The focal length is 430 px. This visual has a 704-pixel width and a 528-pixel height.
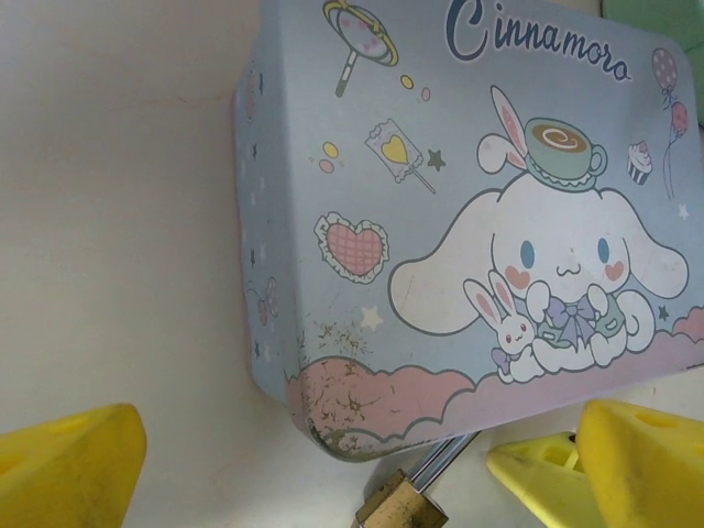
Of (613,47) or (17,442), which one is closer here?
(17,442)

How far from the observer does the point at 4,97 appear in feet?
0.455

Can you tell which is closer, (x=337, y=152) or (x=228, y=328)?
(x=337, y=152)

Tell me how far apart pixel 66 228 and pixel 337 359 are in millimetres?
106

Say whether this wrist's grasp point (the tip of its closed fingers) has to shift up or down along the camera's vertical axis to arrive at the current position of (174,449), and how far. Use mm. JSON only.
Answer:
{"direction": "down", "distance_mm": 30}

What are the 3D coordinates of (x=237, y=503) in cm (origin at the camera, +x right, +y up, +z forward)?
(-4.2, -8.8, 15.7)

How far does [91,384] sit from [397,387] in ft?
0.341

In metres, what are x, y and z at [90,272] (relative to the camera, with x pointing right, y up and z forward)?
(-0.088, -0.003, 0.145)

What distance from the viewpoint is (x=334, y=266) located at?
10.4cm

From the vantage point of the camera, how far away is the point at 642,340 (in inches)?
5.83

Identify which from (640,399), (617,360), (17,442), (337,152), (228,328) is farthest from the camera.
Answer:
(640,399)

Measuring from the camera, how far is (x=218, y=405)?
0.158 m

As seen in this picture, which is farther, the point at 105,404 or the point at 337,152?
the point at 105,404

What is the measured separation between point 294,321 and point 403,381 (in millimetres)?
31

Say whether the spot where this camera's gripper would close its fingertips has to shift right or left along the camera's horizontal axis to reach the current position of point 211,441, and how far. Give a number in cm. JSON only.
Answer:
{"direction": "left", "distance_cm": 5.3}

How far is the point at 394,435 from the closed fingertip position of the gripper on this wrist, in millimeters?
16

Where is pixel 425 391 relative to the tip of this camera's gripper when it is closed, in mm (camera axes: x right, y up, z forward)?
(17, 2, 16)

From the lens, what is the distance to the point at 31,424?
0.134m

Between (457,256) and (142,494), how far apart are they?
0.429 ft

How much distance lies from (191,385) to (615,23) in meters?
0.203

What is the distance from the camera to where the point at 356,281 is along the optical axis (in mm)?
106

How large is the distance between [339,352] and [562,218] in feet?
0.283

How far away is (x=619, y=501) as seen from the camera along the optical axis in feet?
0.265

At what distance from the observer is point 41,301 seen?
0.138 m

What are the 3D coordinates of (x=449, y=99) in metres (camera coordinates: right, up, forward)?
(0.028, 0.047, 0.123)

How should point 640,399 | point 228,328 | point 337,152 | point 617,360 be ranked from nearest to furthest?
point 337,152
point 617,360
point 228,328
point 640,399

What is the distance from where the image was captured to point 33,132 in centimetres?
14.1
